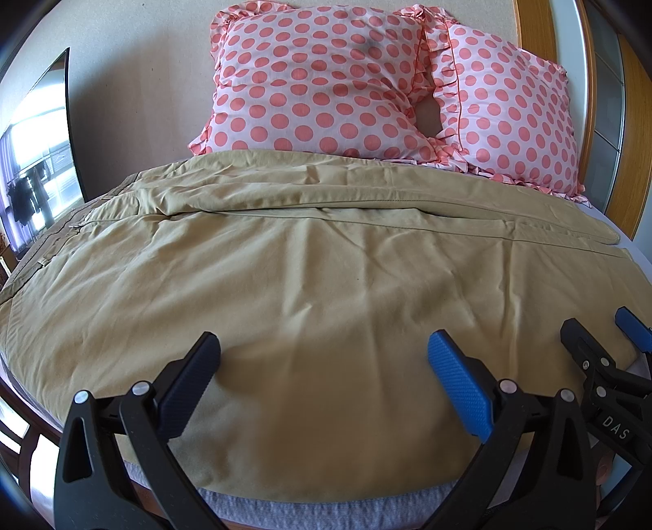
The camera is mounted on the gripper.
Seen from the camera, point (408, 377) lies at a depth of 9.4 cm.
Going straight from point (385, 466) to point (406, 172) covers 30.0 cm.
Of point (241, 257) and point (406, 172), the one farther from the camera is point (406, 172).
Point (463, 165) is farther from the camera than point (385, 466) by 28.7 cm.
